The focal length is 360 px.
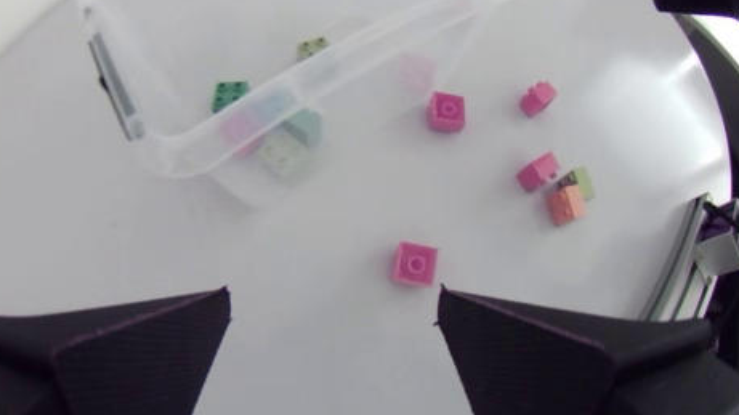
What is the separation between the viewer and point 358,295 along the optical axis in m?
0.293

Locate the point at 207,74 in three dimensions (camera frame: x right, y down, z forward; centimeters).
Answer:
(-15.5, -13.0, 31.0)

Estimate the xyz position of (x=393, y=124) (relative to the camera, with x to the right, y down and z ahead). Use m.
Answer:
(0.024, -0.079, 0.341)

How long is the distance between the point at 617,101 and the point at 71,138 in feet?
2.242

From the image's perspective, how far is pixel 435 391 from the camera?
0.276m

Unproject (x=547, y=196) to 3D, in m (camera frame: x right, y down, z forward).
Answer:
(0.181, -0.011, 0.339)

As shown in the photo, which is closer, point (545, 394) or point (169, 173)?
point (545, 394)

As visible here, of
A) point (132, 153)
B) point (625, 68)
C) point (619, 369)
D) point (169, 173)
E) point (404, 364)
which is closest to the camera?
point (619, 369)

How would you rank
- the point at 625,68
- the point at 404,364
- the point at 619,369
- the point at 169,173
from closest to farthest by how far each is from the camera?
the point at 619,369 < the point at 169,173 < the point at 404,364 < the point at 625,68

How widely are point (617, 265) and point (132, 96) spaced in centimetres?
44.3

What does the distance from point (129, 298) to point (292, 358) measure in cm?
15.8

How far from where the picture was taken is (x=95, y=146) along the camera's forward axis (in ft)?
0.994

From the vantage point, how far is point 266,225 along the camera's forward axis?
30.0 centimetres

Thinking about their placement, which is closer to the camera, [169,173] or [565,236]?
[169,173]

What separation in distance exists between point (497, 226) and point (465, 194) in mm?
43

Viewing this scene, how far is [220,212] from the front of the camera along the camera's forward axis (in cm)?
30.0

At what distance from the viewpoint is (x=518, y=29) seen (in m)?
0.406

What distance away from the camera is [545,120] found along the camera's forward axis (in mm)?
366

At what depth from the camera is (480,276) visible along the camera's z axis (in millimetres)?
308

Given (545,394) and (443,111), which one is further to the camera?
(443,111)

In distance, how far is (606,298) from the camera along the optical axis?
315mm

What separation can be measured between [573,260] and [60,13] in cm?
78.1

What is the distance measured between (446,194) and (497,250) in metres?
0.070
